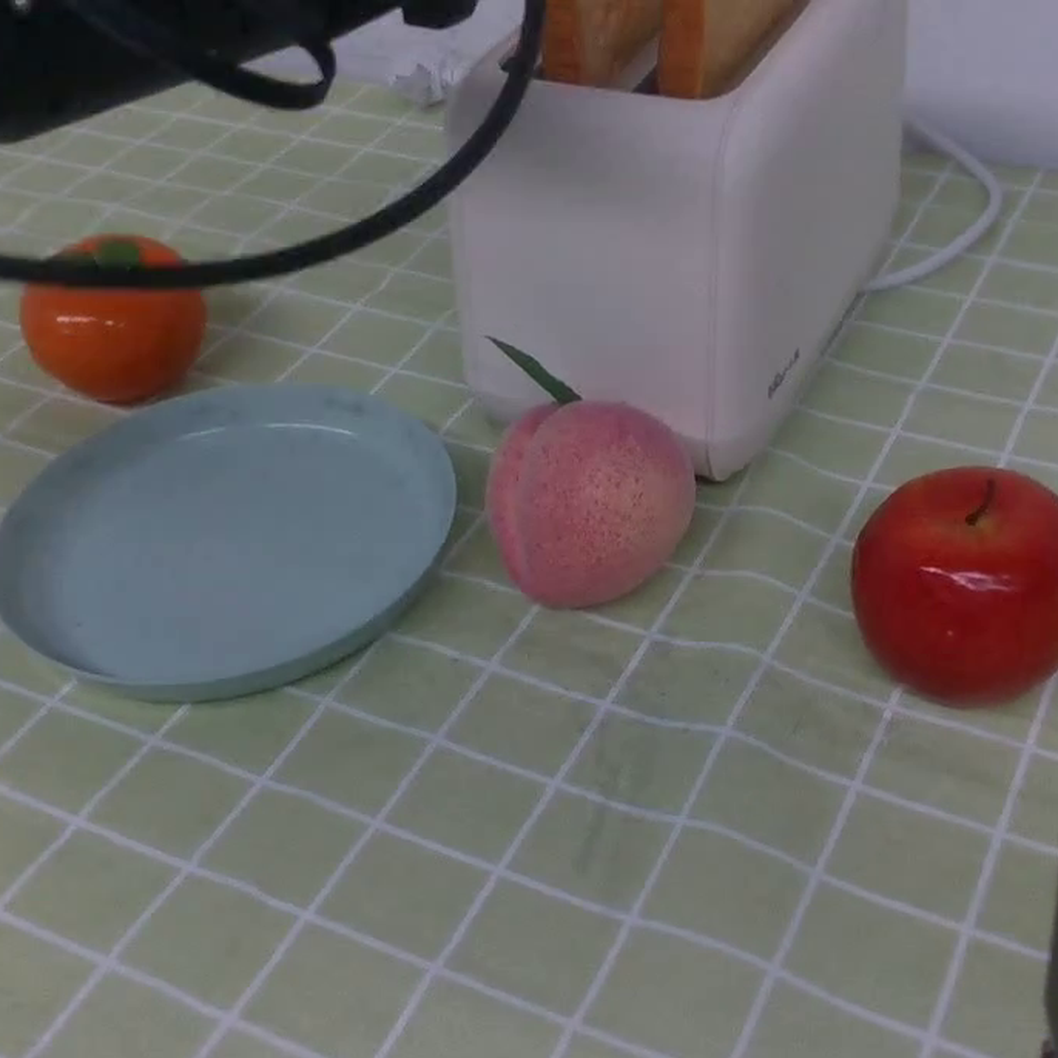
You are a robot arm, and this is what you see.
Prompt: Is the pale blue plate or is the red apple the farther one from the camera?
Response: pale blue plate

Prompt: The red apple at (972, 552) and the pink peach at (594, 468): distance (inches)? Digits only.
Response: 5.3

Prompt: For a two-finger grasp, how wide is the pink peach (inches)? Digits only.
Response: 3.0

